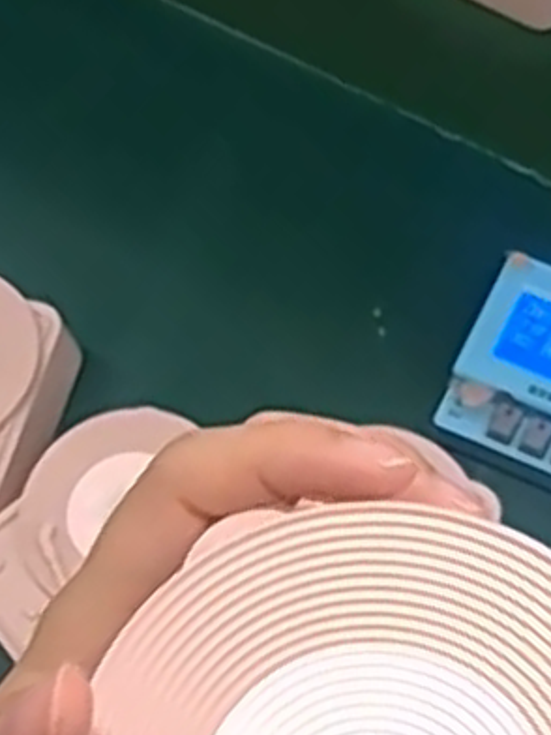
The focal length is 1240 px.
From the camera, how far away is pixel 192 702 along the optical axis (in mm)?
197

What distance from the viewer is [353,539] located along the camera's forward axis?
192 millimetres

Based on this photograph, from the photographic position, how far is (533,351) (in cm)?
61.0

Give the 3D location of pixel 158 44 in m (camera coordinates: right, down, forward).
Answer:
(-0.073, -0.204, 0.803)

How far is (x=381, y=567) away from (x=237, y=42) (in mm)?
635

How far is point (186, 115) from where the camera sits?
789 millimetres

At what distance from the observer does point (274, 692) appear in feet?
0.638

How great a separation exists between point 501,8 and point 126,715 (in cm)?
64.9

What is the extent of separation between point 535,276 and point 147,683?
461mm

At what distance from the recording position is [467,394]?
1.976 feet

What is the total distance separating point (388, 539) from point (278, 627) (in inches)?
0.89

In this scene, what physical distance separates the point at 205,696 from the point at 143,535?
1.19 inches

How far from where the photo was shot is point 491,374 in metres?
0.603

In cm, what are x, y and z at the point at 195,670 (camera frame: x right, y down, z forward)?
(-1.3, 4.8, 19.7)

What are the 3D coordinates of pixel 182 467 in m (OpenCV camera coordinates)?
(-0.015, 0.017, 0.209)

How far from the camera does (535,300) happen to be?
24.36 inches

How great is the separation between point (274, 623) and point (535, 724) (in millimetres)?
43

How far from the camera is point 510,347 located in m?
0.611
